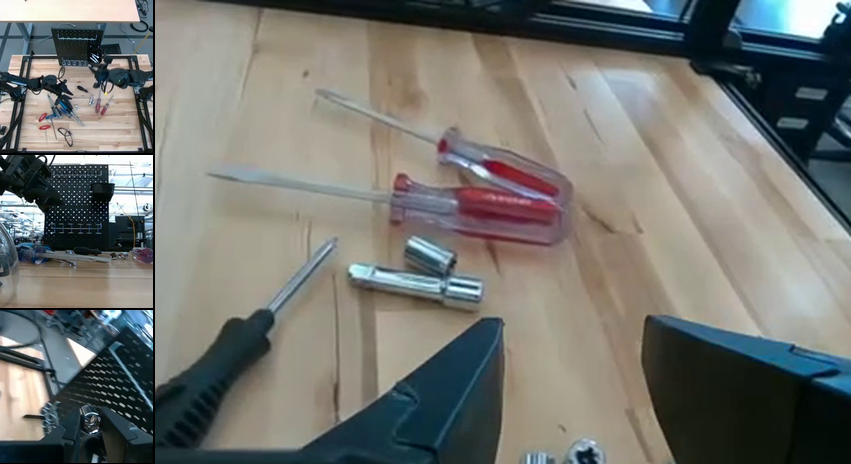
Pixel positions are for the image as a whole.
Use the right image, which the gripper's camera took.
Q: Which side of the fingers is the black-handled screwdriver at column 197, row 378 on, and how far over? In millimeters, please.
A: Left 142 mm.
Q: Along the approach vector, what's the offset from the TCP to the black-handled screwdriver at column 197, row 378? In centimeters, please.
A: 8.3 cm.
